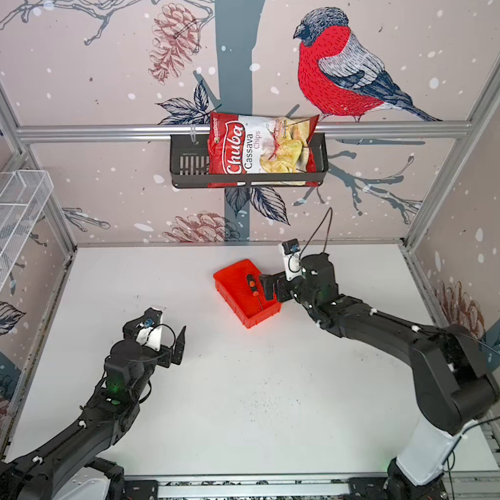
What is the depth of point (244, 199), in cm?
115.7
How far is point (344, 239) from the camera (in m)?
1.276
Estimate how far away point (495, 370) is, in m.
0.896
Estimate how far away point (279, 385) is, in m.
0.915
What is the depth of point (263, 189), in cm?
113.7
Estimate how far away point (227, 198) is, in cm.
115.0
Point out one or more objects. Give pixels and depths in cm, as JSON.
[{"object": "red cassava chips bag", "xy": [239, 144], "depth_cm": 89.1}]
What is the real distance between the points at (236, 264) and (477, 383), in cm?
70.8
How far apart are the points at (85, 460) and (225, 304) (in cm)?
60.7
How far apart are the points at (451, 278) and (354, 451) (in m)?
0.595
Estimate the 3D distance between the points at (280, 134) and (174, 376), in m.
0.665
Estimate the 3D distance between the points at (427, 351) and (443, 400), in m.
0.067
